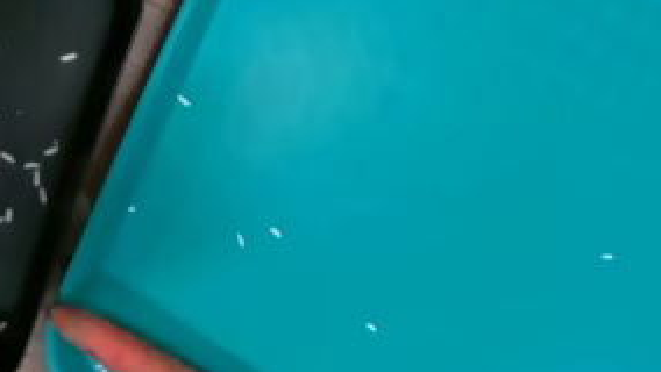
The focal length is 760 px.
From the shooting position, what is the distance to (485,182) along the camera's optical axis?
0.36m

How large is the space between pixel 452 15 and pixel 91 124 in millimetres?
160

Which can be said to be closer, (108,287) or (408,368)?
(108,287)

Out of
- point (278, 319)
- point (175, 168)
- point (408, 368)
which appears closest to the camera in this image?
point (175, 168)

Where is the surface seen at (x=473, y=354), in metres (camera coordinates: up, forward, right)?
(-0.083, 0.371, 0.069)

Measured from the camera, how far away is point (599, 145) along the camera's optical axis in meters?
0.37

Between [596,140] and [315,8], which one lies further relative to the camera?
[596,140]

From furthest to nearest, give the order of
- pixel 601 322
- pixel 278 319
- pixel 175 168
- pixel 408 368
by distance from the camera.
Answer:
pixel 601 322, pixel 408 368, pixel 278 319, pixel 175 168

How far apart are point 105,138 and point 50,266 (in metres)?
0.06

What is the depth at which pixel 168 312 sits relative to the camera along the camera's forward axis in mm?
326

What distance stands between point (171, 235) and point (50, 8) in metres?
0.10

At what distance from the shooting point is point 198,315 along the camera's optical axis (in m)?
0.33

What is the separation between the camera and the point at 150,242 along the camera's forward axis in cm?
31.8

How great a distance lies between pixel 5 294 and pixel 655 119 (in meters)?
0.31

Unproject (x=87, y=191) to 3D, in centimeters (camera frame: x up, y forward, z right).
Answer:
(-0.3, 31.0, -10.2)

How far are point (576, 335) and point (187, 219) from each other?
203mm

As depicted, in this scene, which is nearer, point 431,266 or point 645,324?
point 431,266

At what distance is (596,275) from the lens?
381mm

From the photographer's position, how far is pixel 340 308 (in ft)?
1.14

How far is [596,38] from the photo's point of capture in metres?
0.36

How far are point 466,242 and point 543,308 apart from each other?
5.5 centimetres

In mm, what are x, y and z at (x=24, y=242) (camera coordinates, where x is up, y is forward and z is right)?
(-24, 305, -128)

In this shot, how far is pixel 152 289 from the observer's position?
0.32 metres
